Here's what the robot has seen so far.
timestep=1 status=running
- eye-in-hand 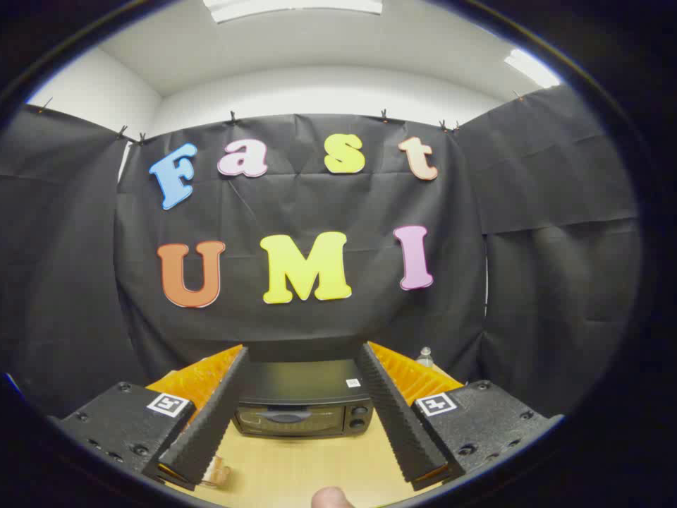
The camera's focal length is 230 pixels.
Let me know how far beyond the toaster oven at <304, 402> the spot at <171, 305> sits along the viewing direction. 13.7 in.
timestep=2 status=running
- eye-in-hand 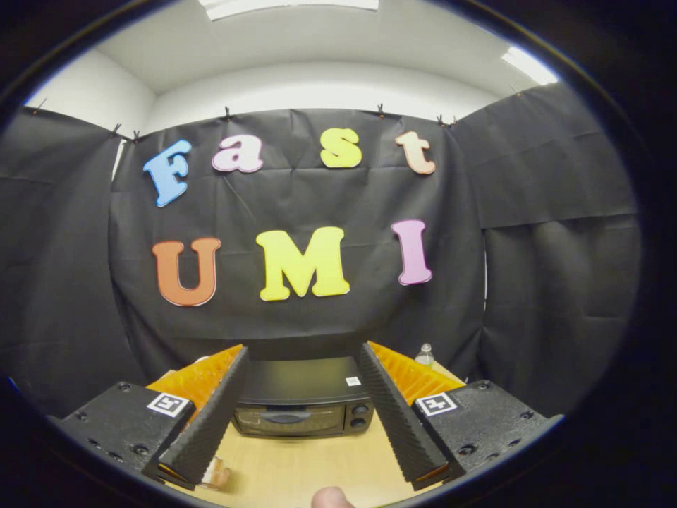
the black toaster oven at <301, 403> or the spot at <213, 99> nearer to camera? The black toaster oven at <301, 403>.
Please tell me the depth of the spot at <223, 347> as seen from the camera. 29.2 in.
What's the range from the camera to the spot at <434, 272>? 38.8 in.
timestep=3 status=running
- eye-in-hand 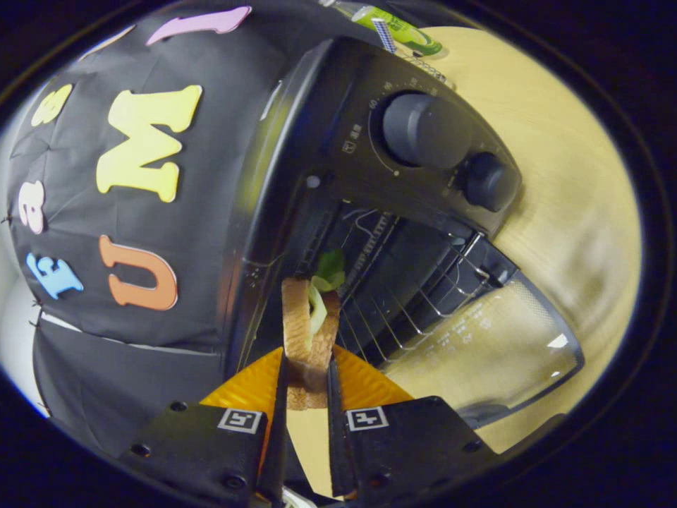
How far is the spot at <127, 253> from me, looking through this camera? 17.8 in.
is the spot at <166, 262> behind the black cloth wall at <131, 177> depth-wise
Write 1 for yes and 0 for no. 1
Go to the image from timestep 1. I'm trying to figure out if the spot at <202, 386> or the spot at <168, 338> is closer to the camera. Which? The spot at <202, 386>.
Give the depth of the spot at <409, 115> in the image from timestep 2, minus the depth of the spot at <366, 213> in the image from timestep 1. 6.2 in.
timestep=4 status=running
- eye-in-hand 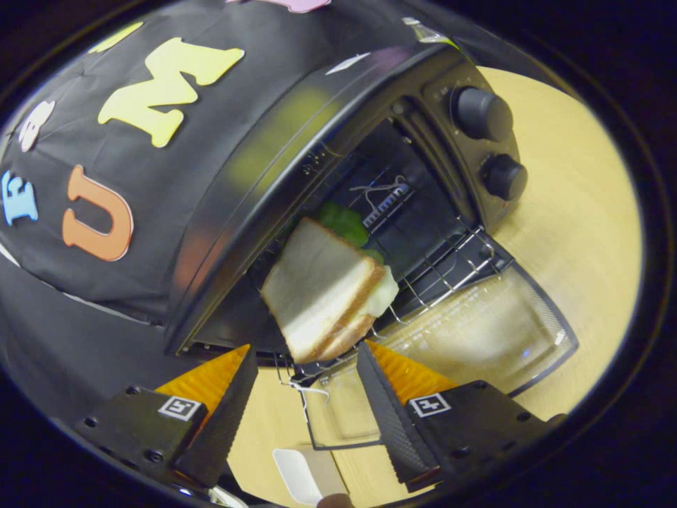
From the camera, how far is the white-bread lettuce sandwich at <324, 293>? 6.5 in.
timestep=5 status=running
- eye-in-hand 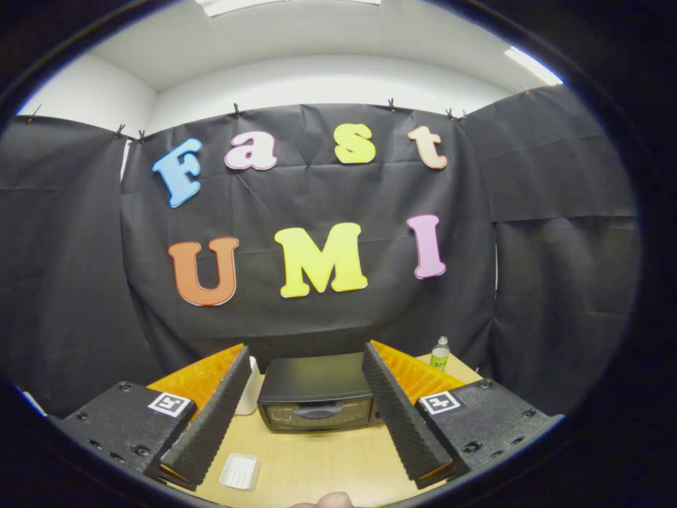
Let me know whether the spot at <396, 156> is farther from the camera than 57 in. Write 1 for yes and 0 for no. 0
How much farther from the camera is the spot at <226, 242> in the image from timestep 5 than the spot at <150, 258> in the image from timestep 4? 15.3 in.
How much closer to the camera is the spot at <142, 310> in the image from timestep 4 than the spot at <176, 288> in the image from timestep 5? 9.7 in.
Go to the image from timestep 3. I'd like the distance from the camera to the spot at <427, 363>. 7.9 in.
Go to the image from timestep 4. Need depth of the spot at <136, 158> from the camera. 13.1 in.
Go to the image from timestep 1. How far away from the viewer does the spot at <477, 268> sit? 40.2 in.
